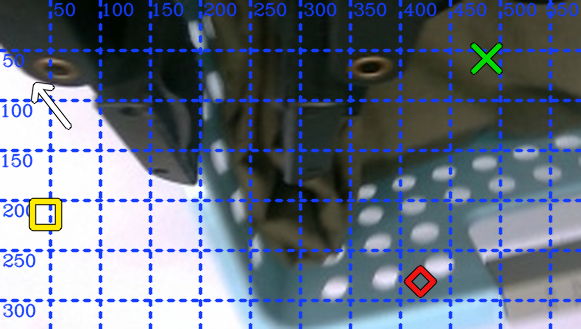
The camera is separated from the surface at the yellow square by 221 millimeters.
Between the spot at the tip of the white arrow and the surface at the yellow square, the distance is 62 millimeters.
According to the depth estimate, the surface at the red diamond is 143 millimeters from the camera.
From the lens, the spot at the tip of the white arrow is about 196 millimeters away.
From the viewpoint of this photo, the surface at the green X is 188 millimeters away.
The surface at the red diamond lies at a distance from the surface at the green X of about 96 millimeters.
